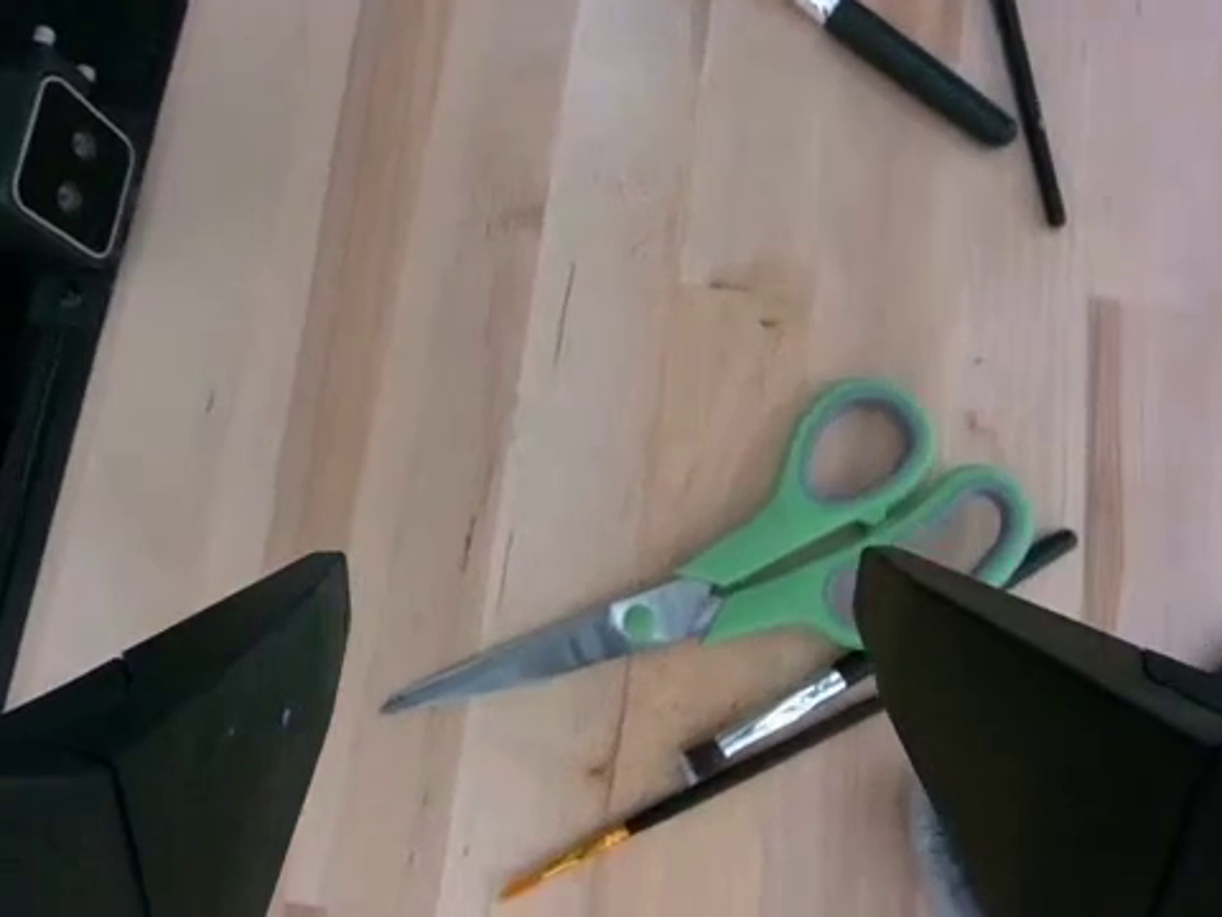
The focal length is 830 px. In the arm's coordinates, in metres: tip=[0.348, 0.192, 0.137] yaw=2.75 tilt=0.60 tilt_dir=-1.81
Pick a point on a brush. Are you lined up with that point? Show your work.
Brush: pixel (775, 724)
Spot straight below the gripper: (632, 624)
Offset right in the picture ≈ 0.040 m
Offset up in the picture ≈ -0.028 m
Picture right, in the arm's axes = (cos(yaw), sin(yaw)) = (cos(2.75), sin(2.75)) = (-0.924, 0.382)
Picture up, in the arm's axes = (-sin(yaw), cos(yaw)) = (-0.382, -0.924)
Move = offset right × picture right + offset up × picture up = 0.040 × (-0.924, 0.382) + (-0.028) × (-0.382, -0.924) = (-0.026, 0.041) m
Target = tip + move = (0.348, 0.192) + (-0.026, 0.041) = (0.322, 0.233) m
Distance to move = √((-0.026)² + 0.041²) = 0.049 m
Lined up (within 0.02 m)? 0.049 ≥ 0.02, so no
